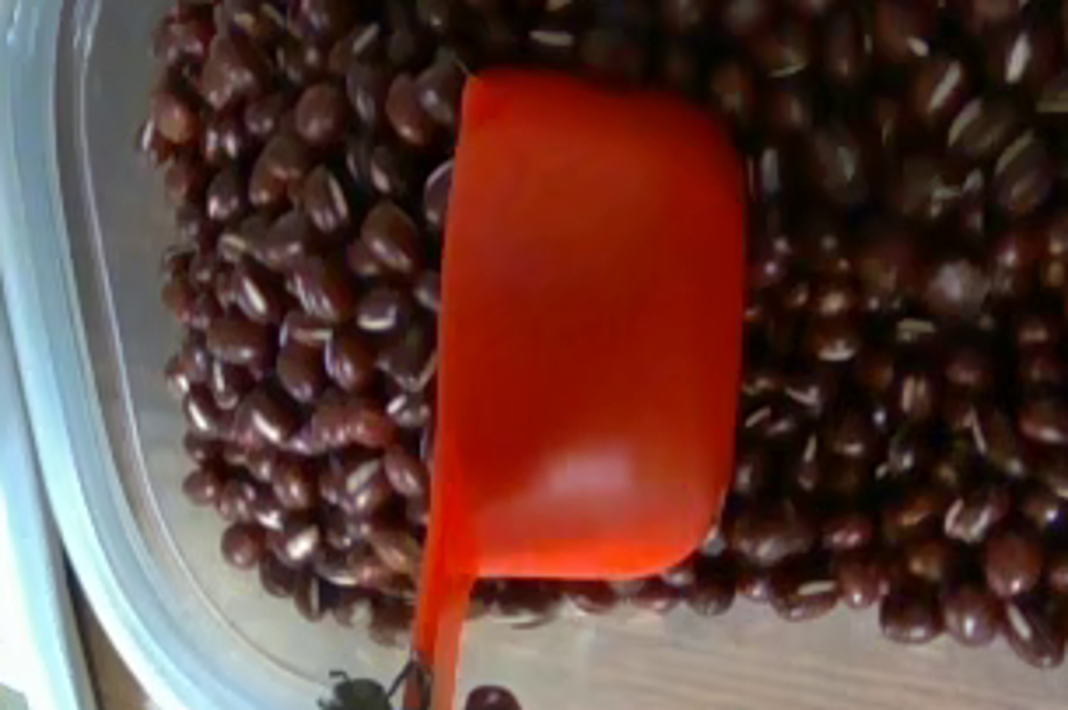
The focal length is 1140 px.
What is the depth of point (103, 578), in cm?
15.1
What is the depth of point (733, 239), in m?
0.11
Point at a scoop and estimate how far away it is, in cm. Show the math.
Location: (590, 260)
Endpoints: (439, 393), (736, 415)
Size in the image = √((736 - 439)² + (415 - 393)²) = 298 px
Actual size ≈ 2.8 cm
Depth = focal length × actual size / size in the image = 1140 × 2.8 / 298 = 10.7 cm
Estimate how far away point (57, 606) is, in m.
0.30
